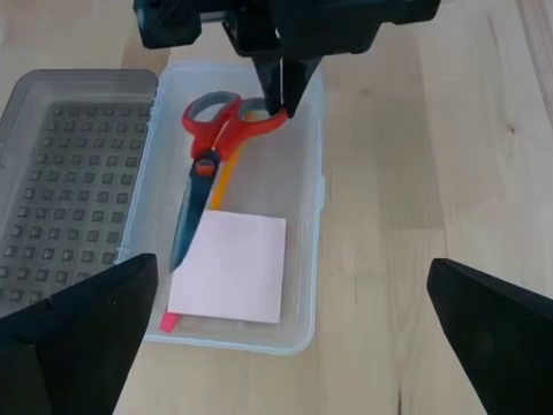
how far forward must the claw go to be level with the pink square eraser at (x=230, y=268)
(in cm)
14.0
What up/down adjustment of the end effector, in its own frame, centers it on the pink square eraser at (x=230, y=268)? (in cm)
down: 7.3
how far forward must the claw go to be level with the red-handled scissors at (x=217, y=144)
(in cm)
15.1
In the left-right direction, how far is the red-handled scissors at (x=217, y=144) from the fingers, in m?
left: 0.039
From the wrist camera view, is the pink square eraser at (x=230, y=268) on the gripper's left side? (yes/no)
Yes.
